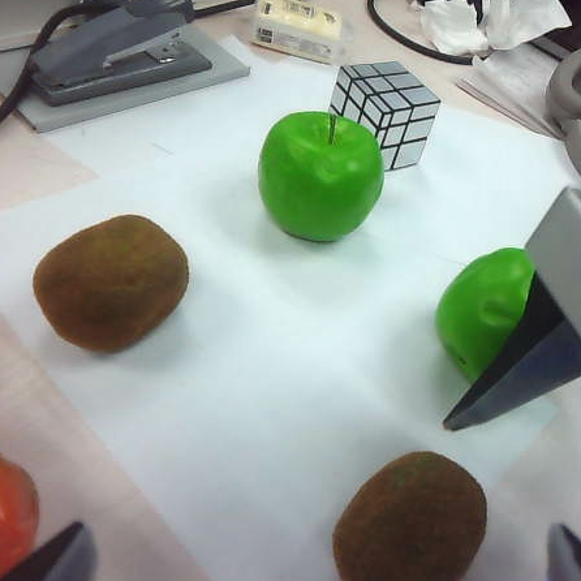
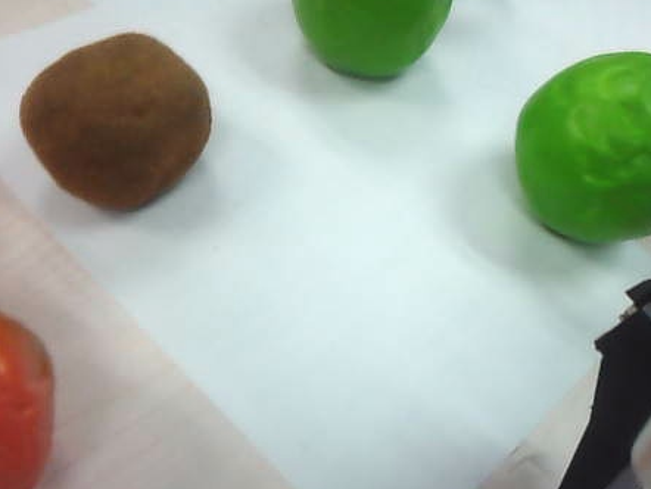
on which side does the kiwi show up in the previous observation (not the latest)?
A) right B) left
B) left

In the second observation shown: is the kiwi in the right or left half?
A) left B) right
A) left

